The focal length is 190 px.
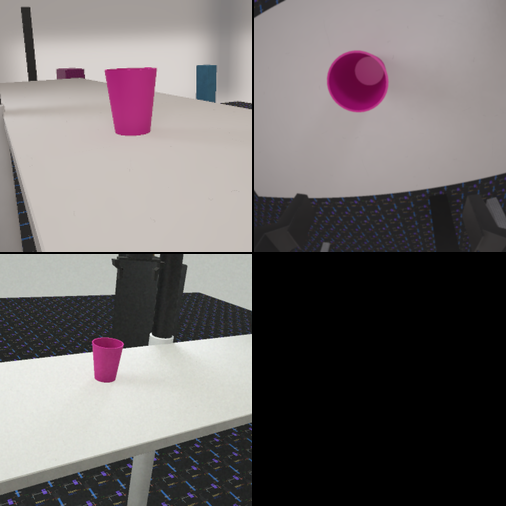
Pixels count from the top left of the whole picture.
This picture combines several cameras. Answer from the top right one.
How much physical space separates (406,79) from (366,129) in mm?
133

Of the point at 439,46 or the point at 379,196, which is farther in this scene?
the point at 379,196

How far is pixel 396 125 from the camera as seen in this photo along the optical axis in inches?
14.84

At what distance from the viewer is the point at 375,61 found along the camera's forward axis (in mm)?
323

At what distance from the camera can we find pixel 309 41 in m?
0.322

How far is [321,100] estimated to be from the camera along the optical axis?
1.219 feet

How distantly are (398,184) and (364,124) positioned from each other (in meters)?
0.179

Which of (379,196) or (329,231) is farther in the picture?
(329,231)

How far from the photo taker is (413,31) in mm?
295

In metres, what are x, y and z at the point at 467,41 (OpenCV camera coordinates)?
(0.154, -0.155, 0.289)

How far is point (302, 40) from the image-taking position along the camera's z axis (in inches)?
12.65

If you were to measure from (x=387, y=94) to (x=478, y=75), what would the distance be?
182mm

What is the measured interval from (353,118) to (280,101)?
17.6cm

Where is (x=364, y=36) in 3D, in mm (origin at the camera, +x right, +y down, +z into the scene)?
(-31, -159, 310)

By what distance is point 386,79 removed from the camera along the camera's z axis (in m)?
0.236

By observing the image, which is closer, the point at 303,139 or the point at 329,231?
the point at 303,139

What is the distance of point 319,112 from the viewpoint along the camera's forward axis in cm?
38.4

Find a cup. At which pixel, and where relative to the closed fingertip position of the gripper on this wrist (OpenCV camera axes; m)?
(357,80), offset (-0.044, -0.126, 0.245)
